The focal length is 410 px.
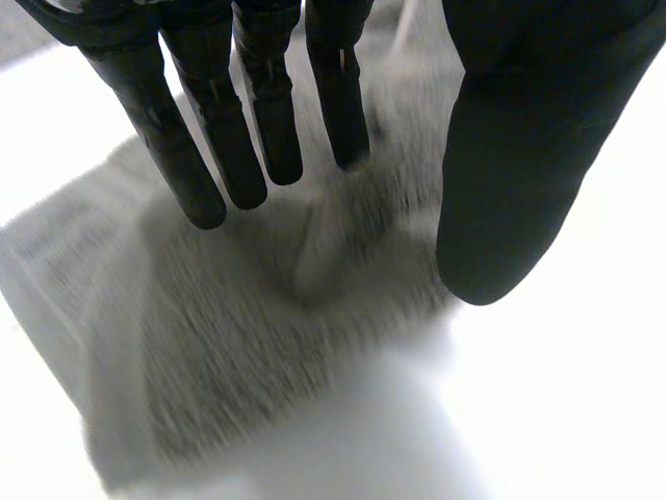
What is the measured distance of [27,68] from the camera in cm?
54.1

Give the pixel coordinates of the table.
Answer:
[583,396]

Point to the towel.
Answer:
[229,353]
